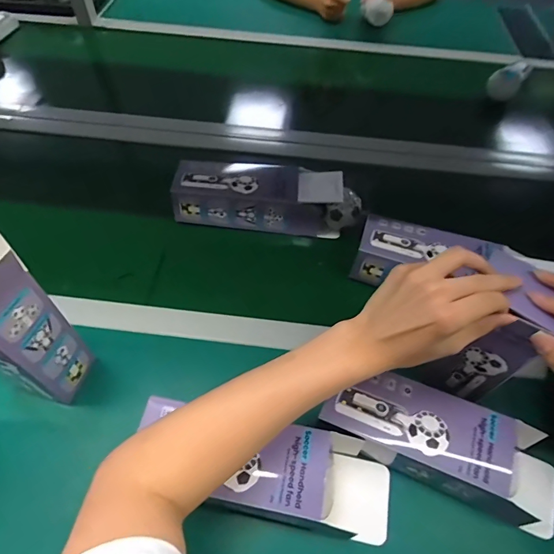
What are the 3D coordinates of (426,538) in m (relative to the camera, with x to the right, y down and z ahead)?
(0.158, 0.275, 0.419)

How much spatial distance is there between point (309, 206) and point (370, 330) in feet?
1.012

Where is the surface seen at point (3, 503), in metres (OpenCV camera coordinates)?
(-0.294, 0.244, 0.429)

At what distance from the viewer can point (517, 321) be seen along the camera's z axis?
344mm

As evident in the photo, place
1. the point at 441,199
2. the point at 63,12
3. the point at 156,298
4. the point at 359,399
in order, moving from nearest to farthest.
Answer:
1. the point at 359,399
2. the point at 156,298
3. the point at 441,199
4. the point at 63,12

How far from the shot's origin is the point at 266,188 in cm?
61.5

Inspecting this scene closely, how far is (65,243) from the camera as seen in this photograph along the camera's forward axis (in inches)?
24.12

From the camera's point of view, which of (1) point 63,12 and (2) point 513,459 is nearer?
(2) point 513,459

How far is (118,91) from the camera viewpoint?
1.076m

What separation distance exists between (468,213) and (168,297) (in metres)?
0.603

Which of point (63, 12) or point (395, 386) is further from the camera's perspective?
point (63, 12)

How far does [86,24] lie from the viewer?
100.0 centimetres

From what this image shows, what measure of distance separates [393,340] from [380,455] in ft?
0.631

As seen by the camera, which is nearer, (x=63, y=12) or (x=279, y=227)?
(x=279, y=227)

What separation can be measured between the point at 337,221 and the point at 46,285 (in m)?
0.438

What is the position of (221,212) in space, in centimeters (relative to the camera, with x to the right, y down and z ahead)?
(-8.6, -10.1, 61.9)

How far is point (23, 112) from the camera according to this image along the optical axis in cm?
79.8

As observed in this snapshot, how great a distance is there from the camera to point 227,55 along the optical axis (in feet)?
6.005

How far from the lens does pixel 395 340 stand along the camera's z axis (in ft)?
1.080

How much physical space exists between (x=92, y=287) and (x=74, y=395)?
0.167 metres

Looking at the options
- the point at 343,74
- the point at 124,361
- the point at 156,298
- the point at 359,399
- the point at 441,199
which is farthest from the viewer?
the point at 343,74

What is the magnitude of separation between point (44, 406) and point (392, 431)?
1.319 ft

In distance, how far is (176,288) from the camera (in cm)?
59.6
